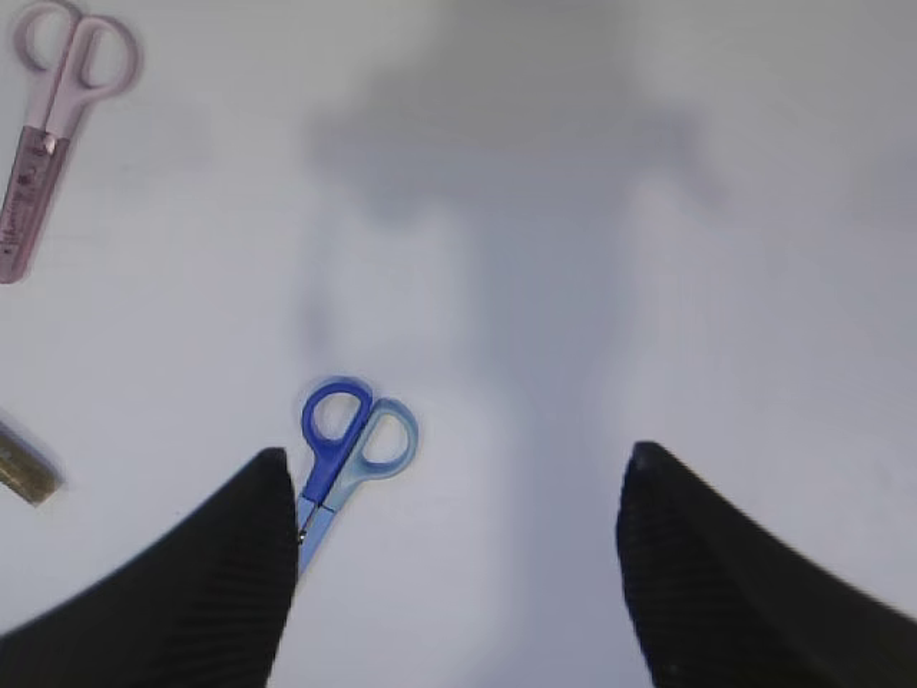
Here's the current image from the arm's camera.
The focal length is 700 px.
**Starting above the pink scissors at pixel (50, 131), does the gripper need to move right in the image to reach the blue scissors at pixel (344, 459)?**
yes

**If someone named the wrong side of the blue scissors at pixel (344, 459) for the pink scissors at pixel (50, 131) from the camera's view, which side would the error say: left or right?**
right

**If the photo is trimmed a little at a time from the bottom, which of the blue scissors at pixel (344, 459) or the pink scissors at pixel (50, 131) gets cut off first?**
the blue scissors

